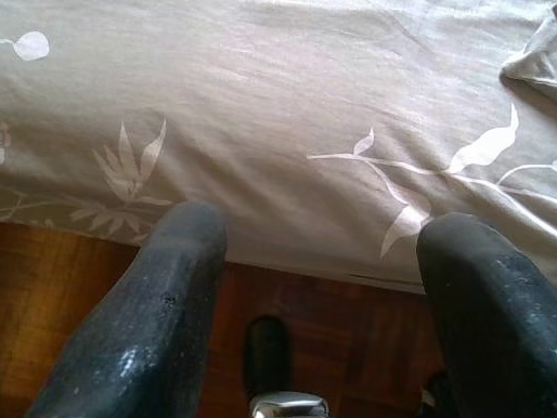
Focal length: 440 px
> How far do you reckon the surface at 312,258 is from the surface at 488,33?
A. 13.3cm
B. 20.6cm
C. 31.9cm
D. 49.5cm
B
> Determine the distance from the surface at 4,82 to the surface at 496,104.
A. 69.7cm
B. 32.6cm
B
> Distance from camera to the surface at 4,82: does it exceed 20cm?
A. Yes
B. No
A
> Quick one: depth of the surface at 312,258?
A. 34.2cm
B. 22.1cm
A
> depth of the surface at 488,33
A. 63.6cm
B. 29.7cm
B
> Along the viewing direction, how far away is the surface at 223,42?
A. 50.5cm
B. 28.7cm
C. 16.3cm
B
